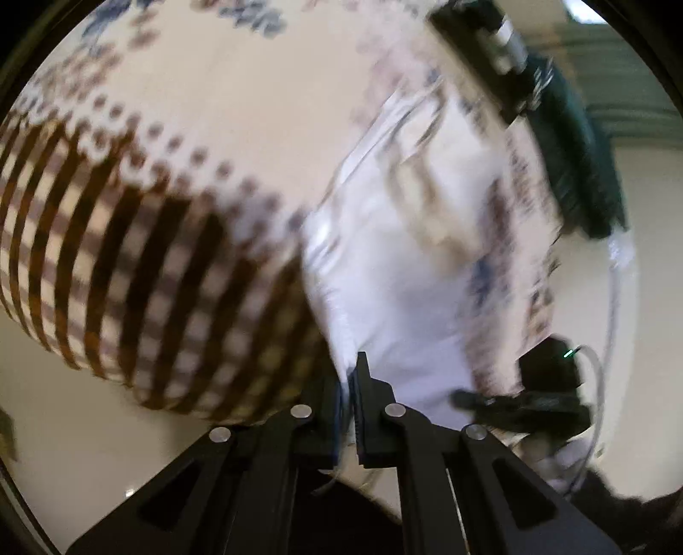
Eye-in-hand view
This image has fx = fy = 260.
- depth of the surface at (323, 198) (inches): 8.6
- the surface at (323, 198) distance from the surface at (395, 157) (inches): 4.3
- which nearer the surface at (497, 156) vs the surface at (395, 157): surface at (395, 157)
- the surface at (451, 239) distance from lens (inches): 12.4
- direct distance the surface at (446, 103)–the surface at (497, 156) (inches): 8.4
